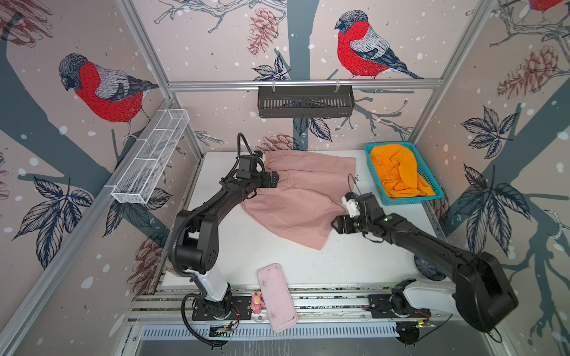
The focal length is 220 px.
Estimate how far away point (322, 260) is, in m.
0.851
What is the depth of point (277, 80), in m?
0.961
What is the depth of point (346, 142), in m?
1.220
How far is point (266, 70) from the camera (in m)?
0.922
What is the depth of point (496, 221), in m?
0.699
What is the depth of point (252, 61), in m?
0.902
